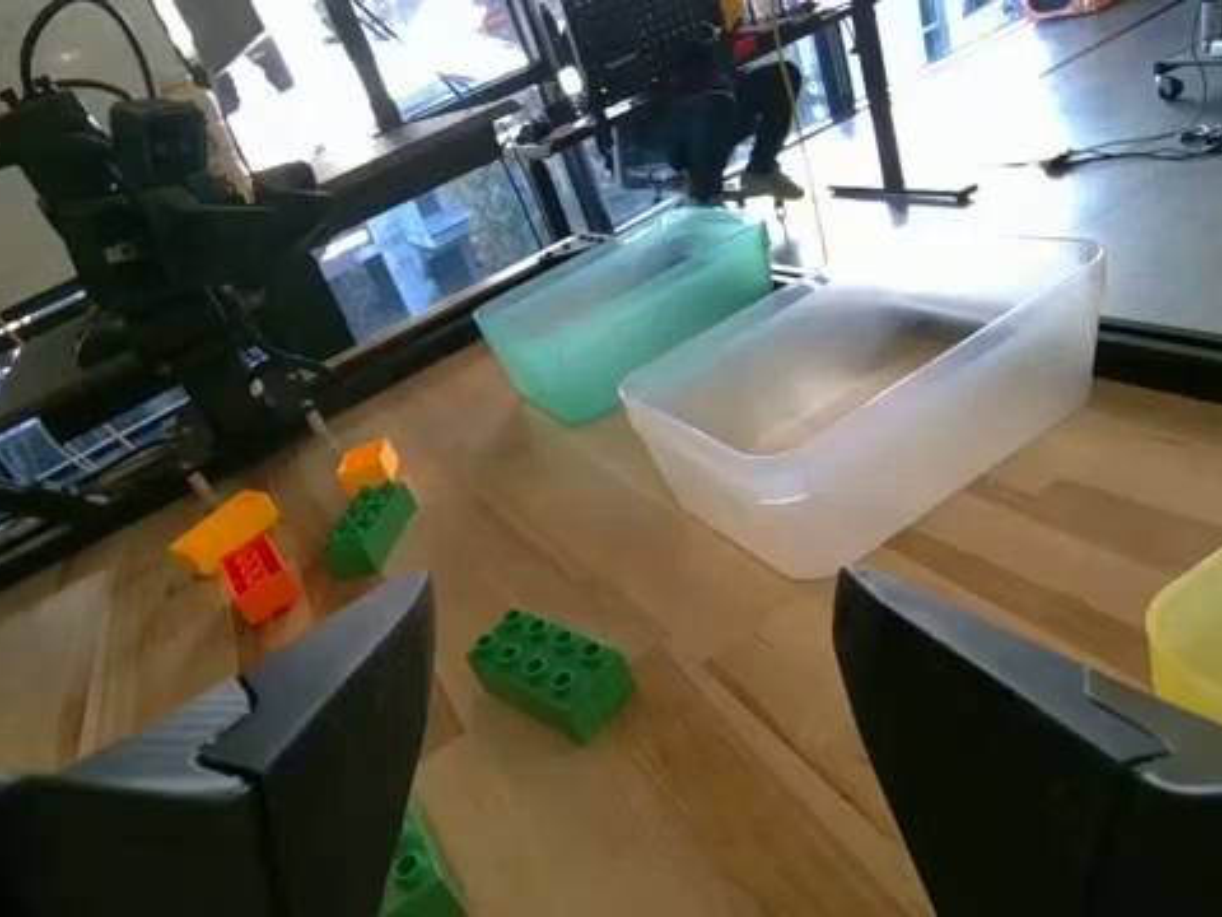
Input: Does the green block at pixel (546, 671) lie farther from the camera than the teal bin at pixel (604, 314), or closer to it?
(a) farther
(b) closer
Output: b
Input: I need to know whether the green block at pixel (546, 671) is too wide for fingers that open to 0.02 m. Is it?
(a) Yes
(b) No
Output: a
Input: To get the teal bin at pixel (604, 314) onto the green block at pixel (546, 671), is the required image direction down or up?
(a) up
(b) down
Output: b
